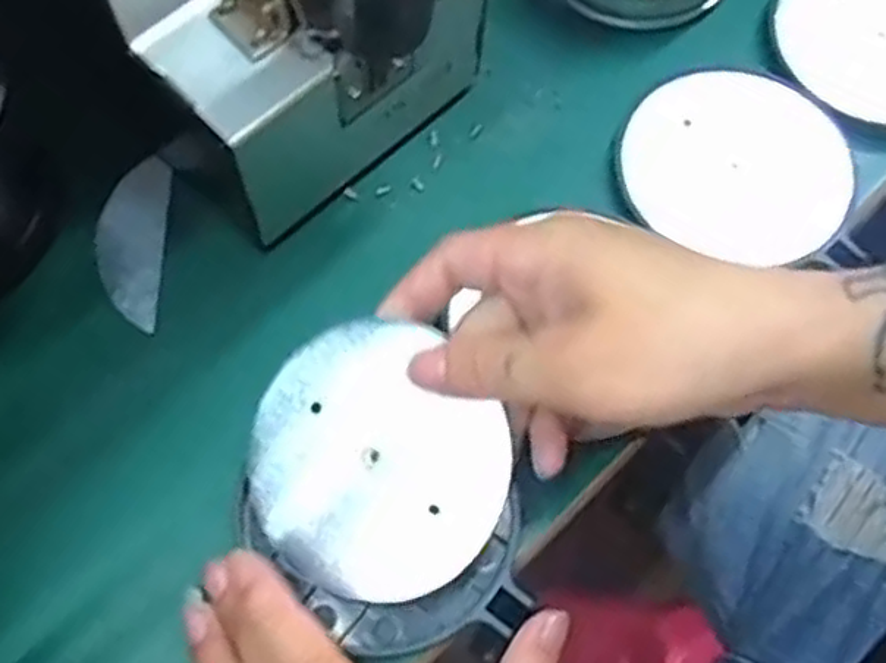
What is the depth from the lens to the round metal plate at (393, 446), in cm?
31.5
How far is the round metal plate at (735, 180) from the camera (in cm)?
39.2
